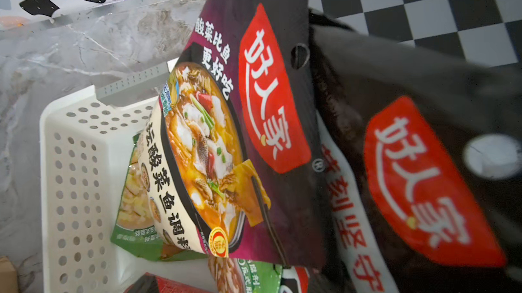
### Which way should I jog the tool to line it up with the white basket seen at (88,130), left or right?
Left.

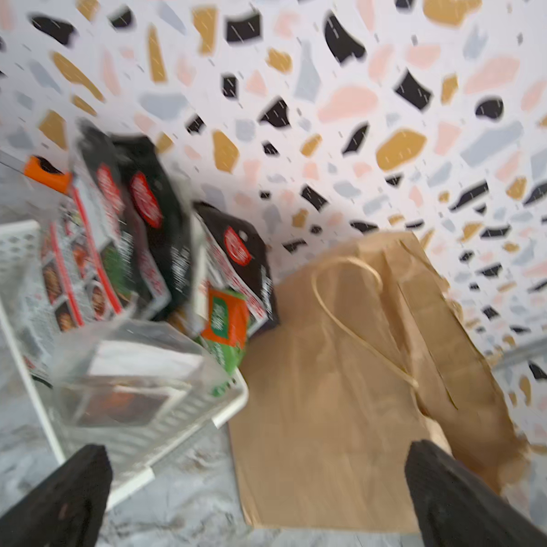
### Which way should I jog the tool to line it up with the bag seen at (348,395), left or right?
Right.

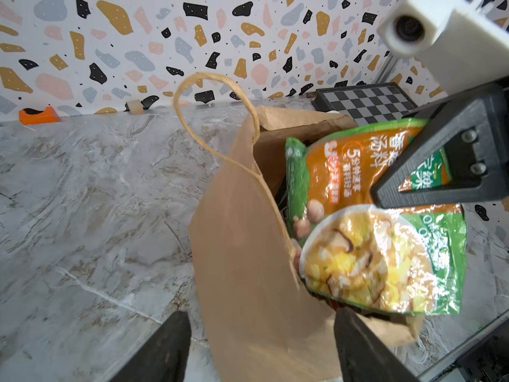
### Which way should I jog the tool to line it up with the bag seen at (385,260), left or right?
Right.

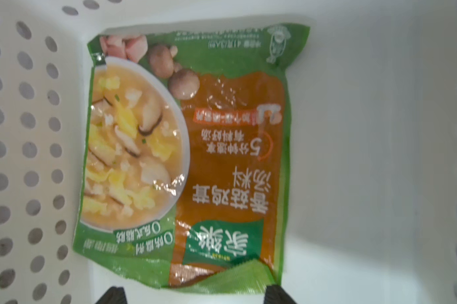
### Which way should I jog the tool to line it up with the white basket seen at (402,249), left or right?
Right.

